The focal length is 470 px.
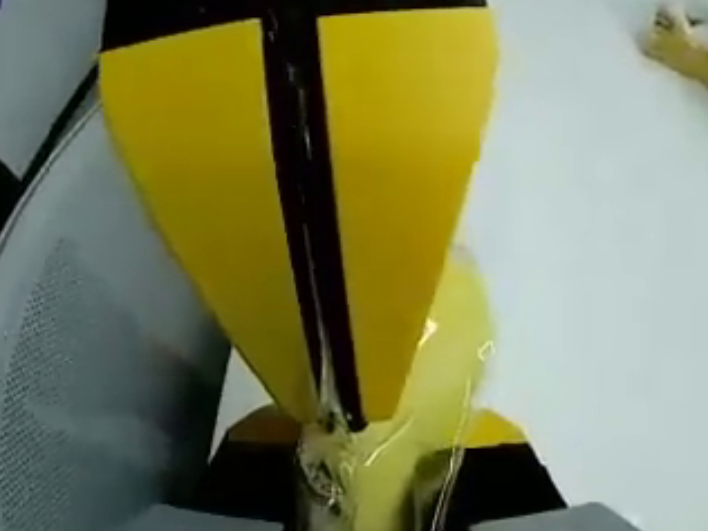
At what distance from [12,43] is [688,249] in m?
1.862

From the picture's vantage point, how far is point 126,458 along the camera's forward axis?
1.059ft

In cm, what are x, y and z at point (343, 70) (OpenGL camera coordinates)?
(-0.1, 2.6, -5.9)

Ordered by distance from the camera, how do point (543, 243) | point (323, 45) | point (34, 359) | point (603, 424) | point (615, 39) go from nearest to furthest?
1. point (323, 45)
2. point (34, 359)
3. point (603, 424)
4. point (543, 243)
5. point (615, 39)

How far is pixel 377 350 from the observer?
2.76 inches

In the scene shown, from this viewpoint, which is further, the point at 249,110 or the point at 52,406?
the point at 52,406

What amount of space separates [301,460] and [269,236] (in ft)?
0.142

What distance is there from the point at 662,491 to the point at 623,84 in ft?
1.586

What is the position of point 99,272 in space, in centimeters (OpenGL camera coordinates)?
(-18.3, -1.1, -30.8)

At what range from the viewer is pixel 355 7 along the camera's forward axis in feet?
0.189

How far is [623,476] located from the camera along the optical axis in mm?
303

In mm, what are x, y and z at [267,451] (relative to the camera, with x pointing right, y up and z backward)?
(-17, -36, -86)

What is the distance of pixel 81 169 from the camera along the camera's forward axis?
28.9 centimetres

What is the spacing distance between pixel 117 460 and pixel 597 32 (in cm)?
76.6

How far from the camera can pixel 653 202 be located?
1.374ft

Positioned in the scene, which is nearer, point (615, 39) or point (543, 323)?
point (543, 323)

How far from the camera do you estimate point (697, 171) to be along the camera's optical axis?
0.434 metres

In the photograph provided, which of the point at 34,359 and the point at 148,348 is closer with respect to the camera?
the point at 34,359

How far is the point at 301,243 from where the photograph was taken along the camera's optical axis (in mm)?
67

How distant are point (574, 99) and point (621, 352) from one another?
0.309 meters

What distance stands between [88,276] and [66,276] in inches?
0.71

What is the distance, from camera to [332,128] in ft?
0.200

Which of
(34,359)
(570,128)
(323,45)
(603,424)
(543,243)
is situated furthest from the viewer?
(570,128)
